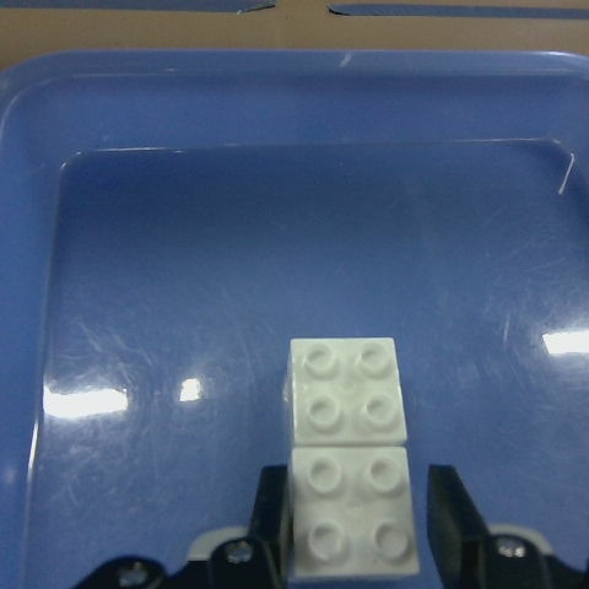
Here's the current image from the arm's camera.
**State the distance between the gripper fingertips and the block at pixel column 354, row 524. Measure in mm. Number only.**
15

